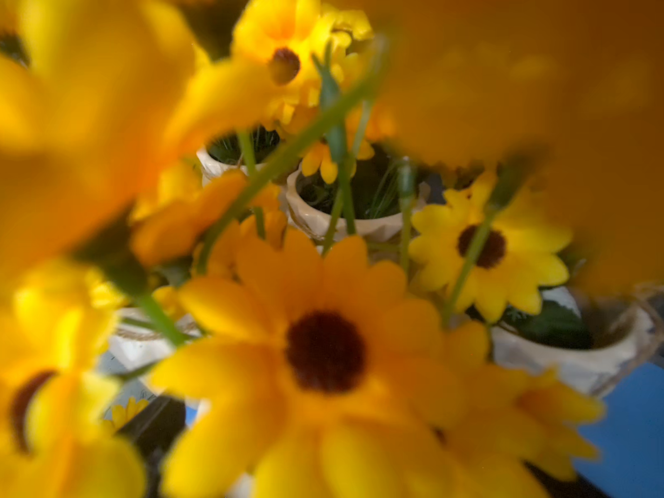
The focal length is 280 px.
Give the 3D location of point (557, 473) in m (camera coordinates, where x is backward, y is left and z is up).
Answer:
(-0.061, -0.048, -0.045)

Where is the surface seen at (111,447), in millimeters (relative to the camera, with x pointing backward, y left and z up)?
(-66, 52, -44)

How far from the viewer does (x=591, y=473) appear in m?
0.165

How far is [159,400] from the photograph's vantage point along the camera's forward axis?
0.083m

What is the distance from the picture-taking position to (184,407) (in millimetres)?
94

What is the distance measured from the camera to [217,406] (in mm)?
59

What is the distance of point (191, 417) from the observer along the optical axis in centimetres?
9.5

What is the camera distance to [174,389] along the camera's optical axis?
5.8 centimetres

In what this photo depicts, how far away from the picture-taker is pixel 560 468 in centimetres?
6.2

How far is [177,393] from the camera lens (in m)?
0.058

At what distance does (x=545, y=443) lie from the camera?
66 mm

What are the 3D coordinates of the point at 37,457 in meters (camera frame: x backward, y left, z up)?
(-0.059, 0.064, -0.042)
